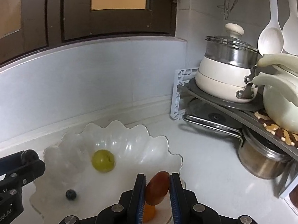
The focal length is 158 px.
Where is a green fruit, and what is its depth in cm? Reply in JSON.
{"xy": [103, 160], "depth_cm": 29.5}
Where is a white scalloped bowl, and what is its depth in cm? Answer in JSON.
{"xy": [130, 136], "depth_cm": 34.7}
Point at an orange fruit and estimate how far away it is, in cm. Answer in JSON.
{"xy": [149, 213], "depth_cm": 22.3}
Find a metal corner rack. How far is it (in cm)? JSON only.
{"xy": [244, 114], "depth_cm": 30.9}
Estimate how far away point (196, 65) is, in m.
0.49
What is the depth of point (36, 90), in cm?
28.9
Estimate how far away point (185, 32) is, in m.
0.42
